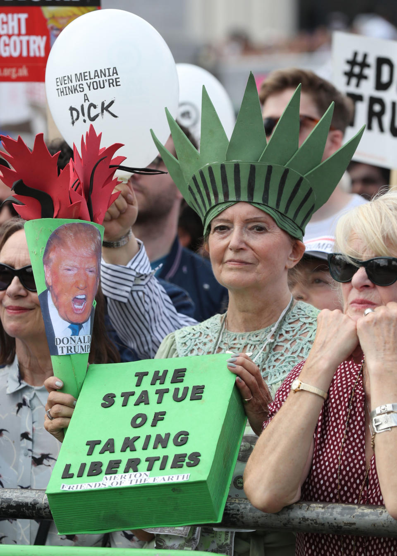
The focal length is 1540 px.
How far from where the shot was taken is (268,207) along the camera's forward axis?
5.09 m

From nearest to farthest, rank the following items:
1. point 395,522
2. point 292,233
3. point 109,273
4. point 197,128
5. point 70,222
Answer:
point 395,522
point 70,222
point 292,233
point 109,273
point 197,128

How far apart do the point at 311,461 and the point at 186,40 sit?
31497mm

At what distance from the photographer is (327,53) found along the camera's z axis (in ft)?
88.1

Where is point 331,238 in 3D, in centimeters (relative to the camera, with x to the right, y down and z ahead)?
(56, -17, 647)

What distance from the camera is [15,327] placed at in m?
5.56

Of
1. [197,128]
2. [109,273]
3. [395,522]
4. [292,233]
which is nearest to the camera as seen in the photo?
[395,522]

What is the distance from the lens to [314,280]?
6457 mm

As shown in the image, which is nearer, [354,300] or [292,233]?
[354,300]

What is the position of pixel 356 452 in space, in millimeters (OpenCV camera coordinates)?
(418, 462, 4070)

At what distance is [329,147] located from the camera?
8.19m

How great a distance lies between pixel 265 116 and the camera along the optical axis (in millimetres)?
8516

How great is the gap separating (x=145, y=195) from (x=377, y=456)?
438 cm

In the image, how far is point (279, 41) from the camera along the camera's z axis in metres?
31.2

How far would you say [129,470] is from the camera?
368cm

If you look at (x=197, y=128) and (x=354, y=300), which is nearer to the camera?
(x=354, y=300)

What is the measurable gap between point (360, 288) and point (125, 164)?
2054mm

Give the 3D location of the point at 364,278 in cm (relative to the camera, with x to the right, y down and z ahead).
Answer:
(45, 0, 413)

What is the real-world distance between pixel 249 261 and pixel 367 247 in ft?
3.05

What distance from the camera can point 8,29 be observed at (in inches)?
305

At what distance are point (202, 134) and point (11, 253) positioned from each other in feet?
2.84

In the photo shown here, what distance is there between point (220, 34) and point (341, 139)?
40519mm

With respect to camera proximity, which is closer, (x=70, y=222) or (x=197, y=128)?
(x=70, y=222)
